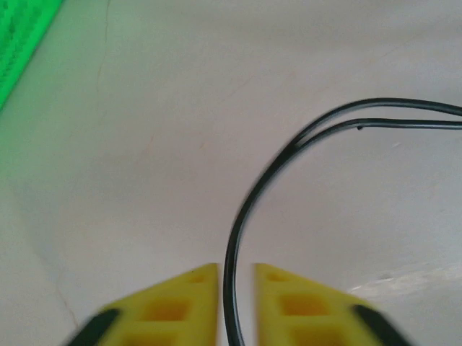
1. What is the forward (approach-axis) distance from the jaw tips to the green basket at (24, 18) in centimetres?
16.6 cm.
2. Looking at the gripper, is the green basket off to its left or its right?
Left.
3. From the camera's perspective on the wrist, up or down to point at the green basket?
Up.
